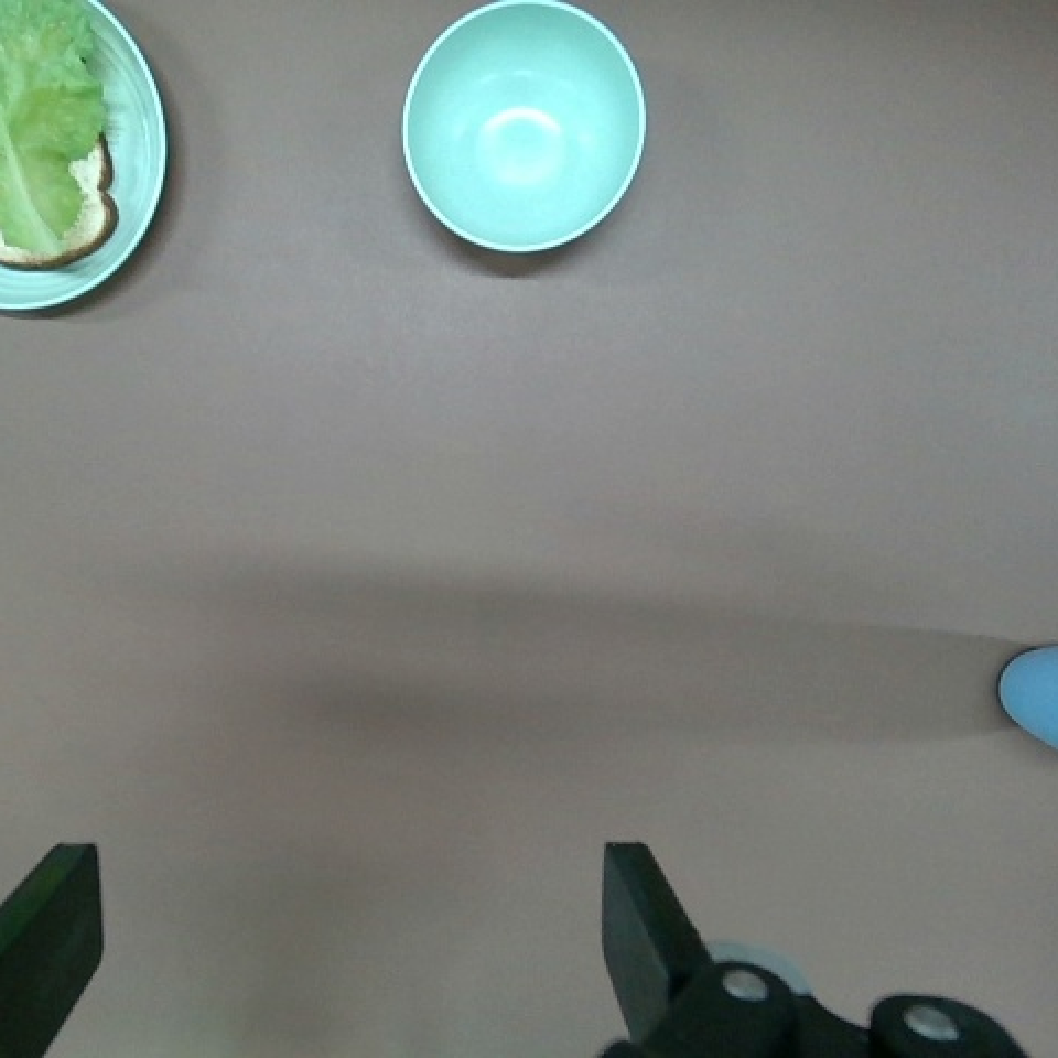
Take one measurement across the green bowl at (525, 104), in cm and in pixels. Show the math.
Real span ≈ 13.7 cm
Edges: (404, 126), (644, 126)
Apparent span = 644 - 404 = 240 px
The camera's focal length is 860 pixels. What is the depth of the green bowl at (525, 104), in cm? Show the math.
Depth = focal length * real span / apparent span = 860 * 13.7 / 240 = 49.1 cm
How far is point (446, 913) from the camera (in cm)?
61.5
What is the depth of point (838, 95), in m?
0.513
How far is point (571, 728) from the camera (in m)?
0.587
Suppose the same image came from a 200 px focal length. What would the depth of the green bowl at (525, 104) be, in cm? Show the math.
Depth = focal length * real span / apparent span = 200 * 13.7 / 240 = 11.4 cm
